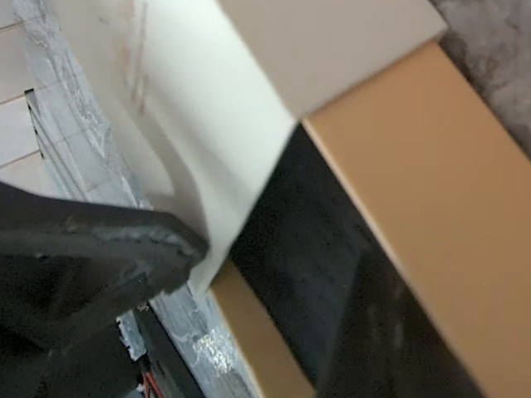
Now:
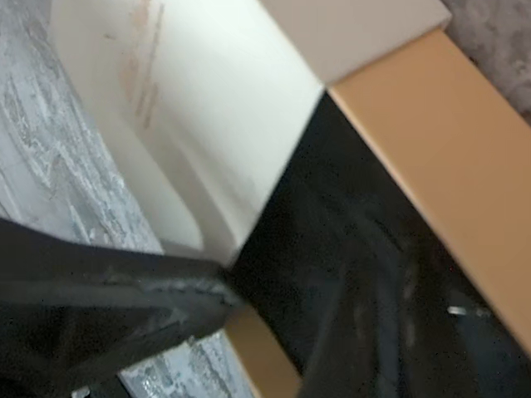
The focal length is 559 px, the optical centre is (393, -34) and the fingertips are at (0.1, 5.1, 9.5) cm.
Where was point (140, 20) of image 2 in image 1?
[127, 12]
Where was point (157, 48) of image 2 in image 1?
[144, 41]
